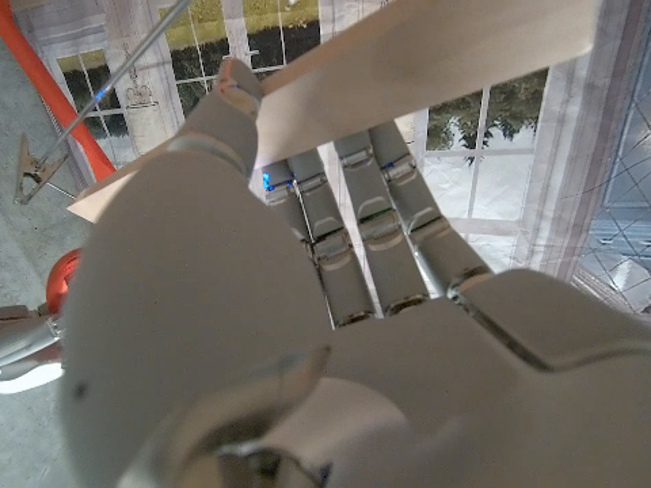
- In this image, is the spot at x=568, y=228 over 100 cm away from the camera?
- No.
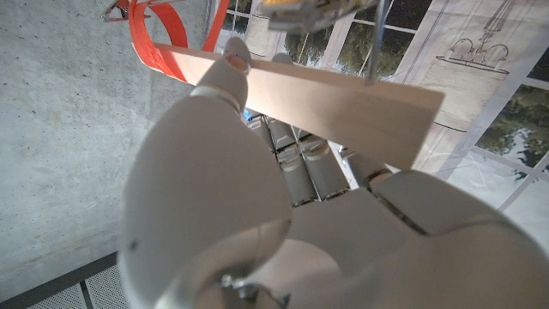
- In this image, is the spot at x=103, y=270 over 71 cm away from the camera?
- Yes.
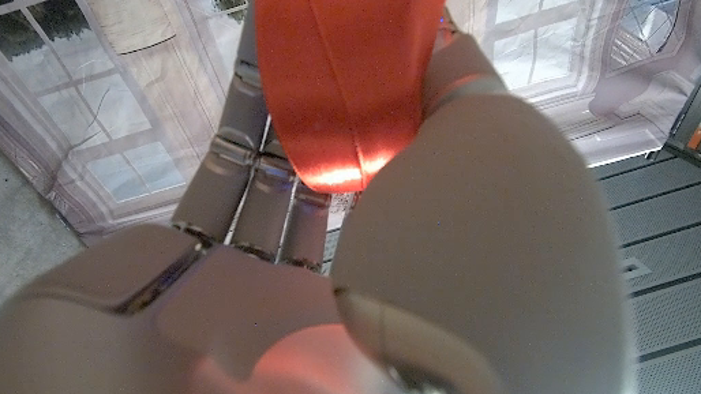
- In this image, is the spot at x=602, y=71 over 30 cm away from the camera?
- Yes.
